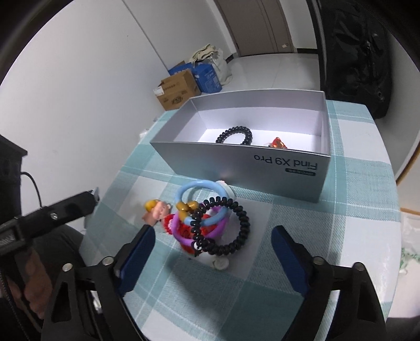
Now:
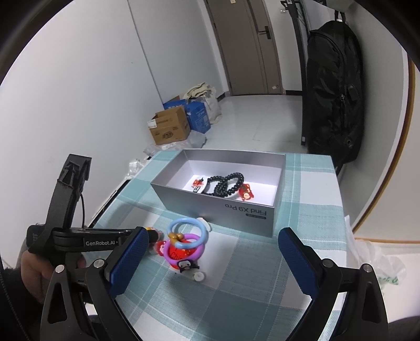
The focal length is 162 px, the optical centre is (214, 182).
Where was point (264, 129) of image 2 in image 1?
[279, 86]
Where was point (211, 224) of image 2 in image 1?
[236, 188]
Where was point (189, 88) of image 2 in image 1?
[194, 51]
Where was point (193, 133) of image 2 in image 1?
[204, 95]
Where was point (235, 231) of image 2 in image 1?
[269, 195]
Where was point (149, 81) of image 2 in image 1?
[149, 51]
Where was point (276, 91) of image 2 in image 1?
[287, 50]
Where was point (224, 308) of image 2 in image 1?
[256, 307]
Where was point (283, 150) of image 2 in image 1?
hidden
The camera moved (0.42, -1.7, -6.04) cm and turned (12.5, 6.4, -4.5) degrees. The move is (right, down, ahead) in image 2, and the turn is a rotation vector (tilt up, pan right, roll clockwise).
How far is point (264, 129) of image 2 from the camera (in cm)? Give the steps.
Match in image 1: (279, 86)
Lens distortion: too large to triangulate
Depth by eye: about 130.4 cm
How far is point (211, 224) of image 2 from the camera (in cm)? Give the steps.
Match in image 1: (236, 188)
Lens distortion: small
Corrected for the turn = (236, 188) rotated by (-12.5, -6.4, 4.5) degrees = (216, 225)
Shift in x = 216 - 211 = 5 px, too small to triangulate
Depth by eye: about 23.1 cm
